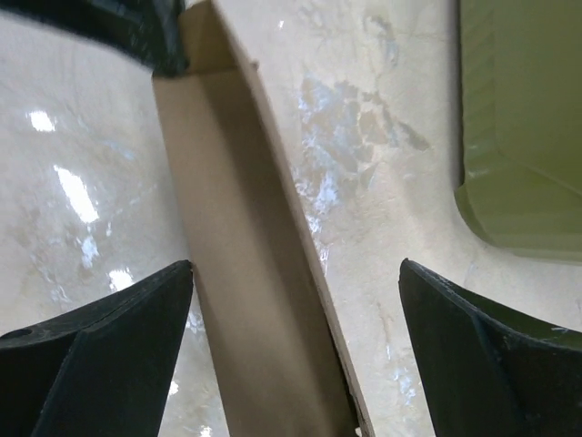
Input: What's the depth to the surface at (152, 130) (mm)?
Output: 248
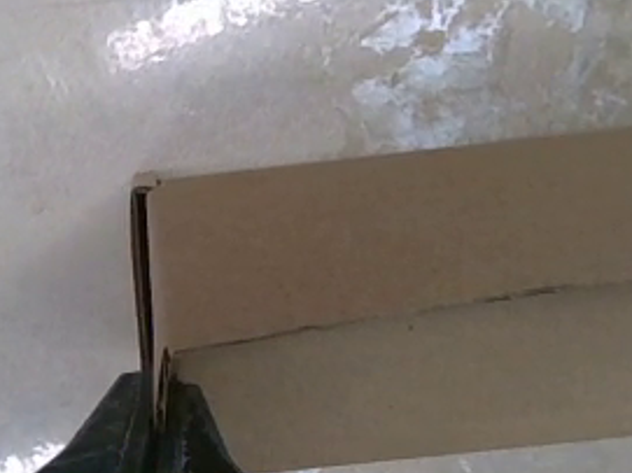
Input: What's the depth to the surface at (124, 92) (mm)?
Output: 235
